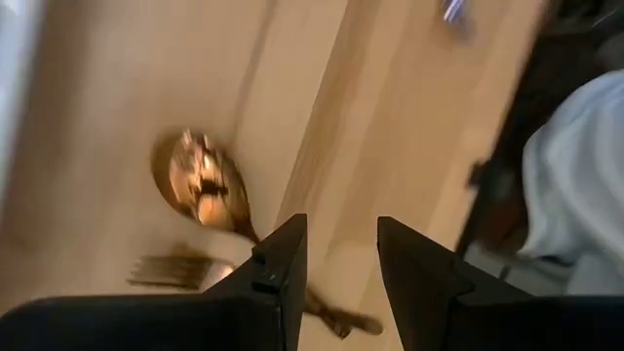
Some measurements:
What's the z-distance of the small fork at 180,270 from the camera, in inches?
7.6 in.

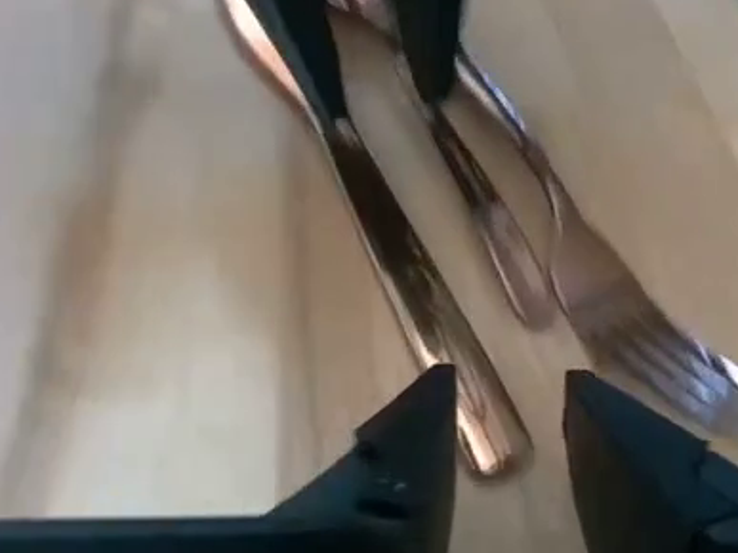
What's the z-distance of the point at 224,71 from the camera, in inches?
7.5 in.

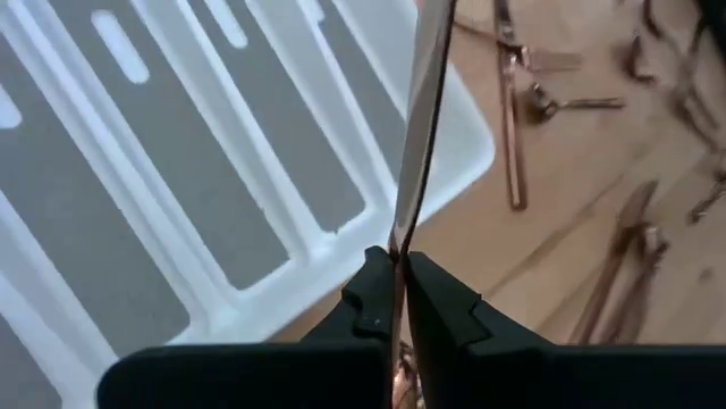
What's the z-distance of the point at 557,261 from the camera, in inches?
12.8 in.

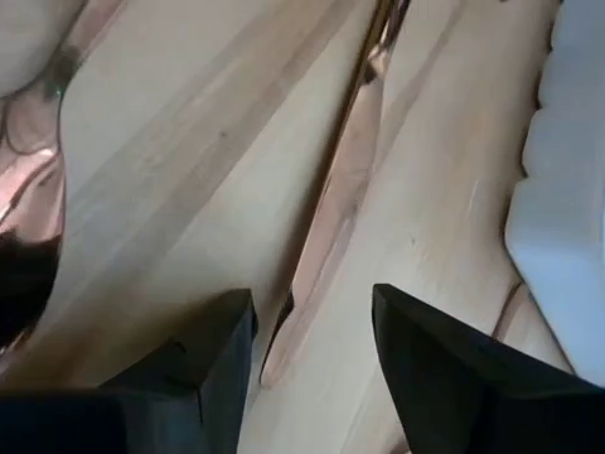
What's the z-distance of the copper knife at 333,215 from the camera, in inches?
5.0 in.

